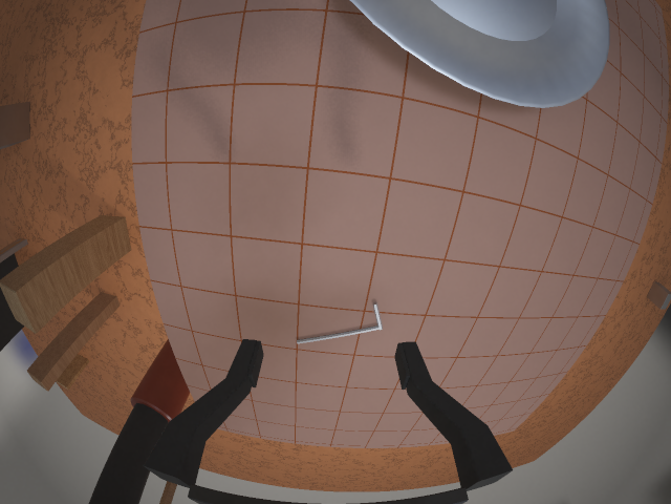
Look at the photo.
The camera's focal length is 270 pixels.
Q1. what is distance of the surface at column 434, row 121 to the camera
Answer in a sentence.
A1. In this image, the depth of the surface at column 434, row 121 is roughly 6.2 inches.

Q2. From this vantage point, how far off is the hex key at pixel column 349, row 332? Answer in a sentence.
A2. Judging by eye, the hex key at pixel column 349, row 332 is 9.2 inches from the camera.

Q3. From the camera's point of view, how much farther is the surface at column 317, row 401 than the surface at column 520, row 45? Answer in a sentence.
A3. How much farther the surface at column 317, row 401 is than the surface at column 520, row 45 from the camera: 6.7 inches.

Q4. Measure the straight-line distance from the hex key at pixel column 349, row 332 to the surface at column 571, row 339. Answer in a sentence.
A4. The actual distance between the hex key at pixel column 349, row 332 and the surface at column 571, row 339 is close to 12.3 inches.

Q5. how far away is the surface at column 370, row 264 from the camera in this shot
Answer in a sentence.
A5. Measured from the camera, the surface at column 370, row 264 is 8.1 inches away.

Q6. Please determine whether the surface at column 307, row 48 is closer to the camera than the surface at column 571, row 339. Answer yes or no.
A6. yes

